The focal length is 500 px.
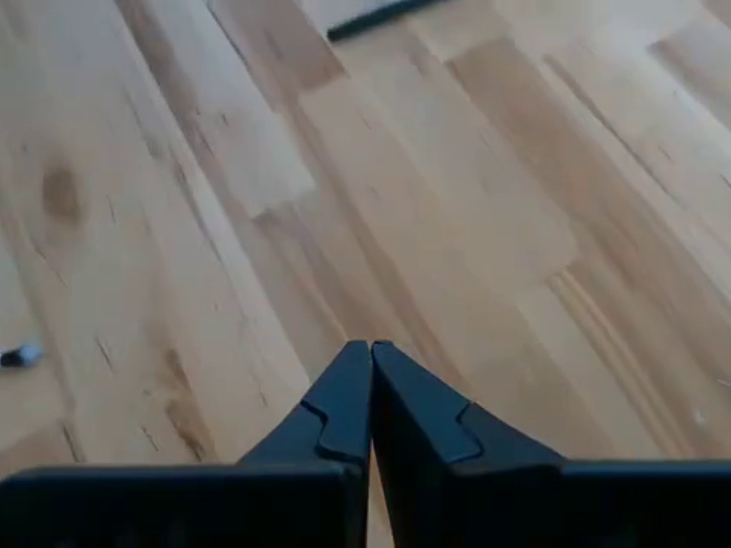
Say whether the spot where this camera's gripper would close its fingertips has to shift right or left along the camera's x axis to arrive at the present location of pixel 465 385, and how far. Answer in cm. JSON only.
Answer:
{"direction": "right", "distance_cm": 3.6}

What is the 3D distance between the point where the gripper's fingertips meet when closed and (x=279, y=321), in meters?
0.103

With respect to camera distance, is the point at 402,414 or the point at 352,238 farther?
the point at 352,238

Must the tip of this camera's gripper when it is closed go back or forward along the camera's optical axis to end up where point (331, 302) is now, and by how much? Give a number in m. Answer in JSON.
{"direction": "forward", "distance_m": 0.099}

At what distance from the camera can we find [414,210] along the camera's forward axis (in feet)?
0.733

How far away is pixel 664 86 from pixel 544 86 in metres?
0.057

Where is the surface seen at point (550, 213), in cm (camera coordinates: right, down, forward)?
(8.1, -2.6, 22.4)

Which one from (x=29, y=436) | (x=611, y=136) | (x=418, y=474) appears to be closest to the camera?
(x=418, y=474)

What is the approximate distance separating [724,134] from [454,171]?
0.125 m

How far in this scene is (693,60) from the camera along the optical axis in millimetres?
254

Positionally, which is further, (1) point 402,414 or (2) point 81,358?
(2) point 81,358

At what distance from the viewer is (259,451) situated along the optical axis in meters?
0.061

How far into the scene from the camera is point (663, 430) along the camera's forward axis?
192 millimetres

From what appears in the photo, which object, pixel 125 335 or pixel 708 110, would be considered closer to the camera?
pixel 125 335

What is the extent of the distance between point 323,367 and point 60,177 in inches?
6.23

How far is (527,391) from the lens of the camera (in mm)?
196

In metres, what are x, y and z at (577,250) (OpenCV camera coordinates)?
(0.090, -0.010, 0.218)

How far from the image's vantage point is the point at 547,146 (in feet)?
0.774

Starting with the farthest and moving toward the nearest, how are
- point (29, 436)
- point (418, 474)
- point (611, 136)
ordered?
point (611, 136) → point (29, 436) → point (418, 474)

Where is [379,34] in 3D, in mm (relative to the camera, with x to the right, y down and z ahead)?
(7, -125, 260)

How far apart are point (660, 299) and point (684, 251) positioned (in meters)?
0.025

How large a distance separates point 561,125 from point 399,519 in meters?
0.211

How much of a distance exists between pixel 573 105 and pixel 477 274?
0.331 ft

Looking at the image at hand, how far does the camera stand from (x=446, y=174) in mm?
230

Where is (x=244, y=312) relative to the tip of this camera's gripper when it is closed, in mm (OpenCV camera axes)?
(-54, -3, 96)

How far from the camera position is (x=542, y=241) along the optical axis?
0.219 m

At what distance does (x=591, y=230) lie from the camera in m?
0.221
